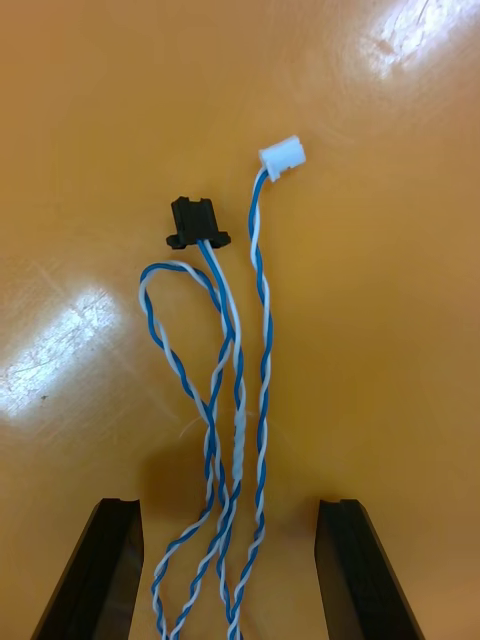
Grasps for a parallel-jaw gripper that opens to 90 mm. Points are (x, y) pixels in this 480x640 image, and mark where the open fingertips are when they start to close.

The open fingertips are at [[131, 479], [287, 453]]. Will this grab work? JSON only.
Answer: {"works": false, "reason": "slips"}

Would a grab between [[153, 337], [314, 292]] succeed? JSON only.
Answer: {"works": true}

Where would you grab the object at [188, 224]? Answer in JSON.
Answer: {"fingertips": [[179, 338], [289, 312]]}

